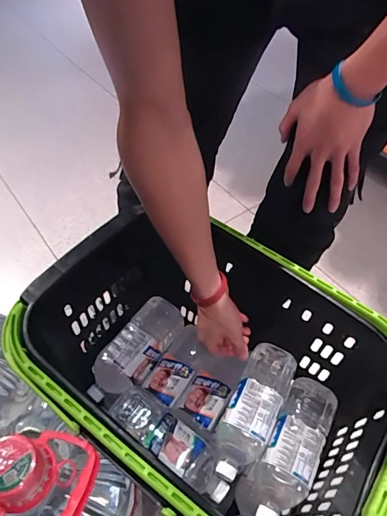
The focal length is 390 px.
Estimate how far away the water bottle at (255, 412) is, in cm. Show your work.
Opposite edges: (281, 349), (221, 477)
True size ≈ 24.0 cm
Size in the image = √((281 - 221)² + (477 - 349)²) = 141 px
Depth = focal length · true size / size in the image = 390 · 24.0 / 141 = 66.4 cm
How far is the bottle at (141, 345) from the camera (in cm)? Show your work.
Opposite edges: (170, 302), (93, 401)
True size ≈ 24.3 cm
Size in the image = √((170 - 93)² + (401 - 302)²) = 125 px
Depth = focal length · true size / size in the image = 390 · 24.3 / 125 = 75.8 cm
